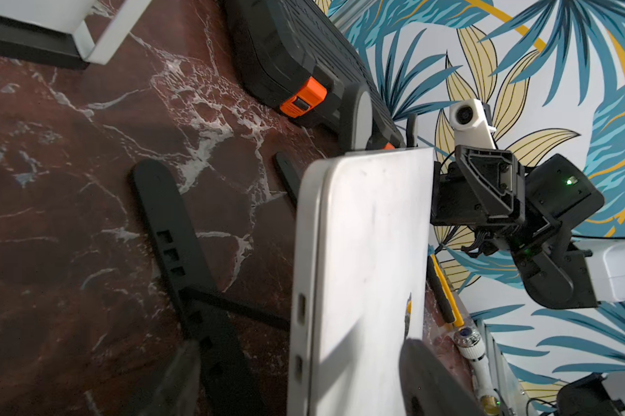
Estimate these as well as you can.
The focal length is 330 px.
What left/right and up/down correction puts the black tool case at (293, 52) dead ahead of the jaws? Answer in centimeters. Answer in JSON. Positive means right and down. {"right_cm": -0.4, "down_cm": -3.6}
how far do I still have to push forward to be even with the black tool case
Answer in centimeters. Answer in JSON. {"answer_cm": 29.7}
